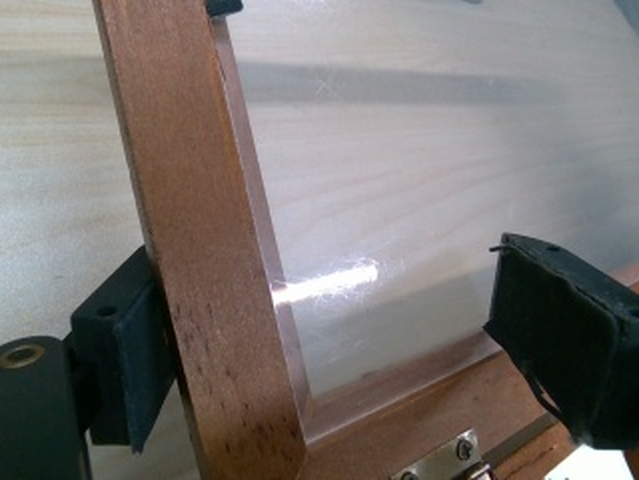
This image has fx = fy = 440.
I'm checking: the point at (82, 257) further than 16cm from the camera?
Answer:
no
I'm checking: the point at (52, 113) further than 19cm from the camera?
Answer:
no
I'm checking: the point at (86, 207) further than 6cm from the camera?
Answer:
yes
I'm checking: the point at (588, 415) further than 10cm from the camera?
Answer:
no
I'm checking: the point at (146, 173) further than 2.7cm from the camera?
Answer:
yes
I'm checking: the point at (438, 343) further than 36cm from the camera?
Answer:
no
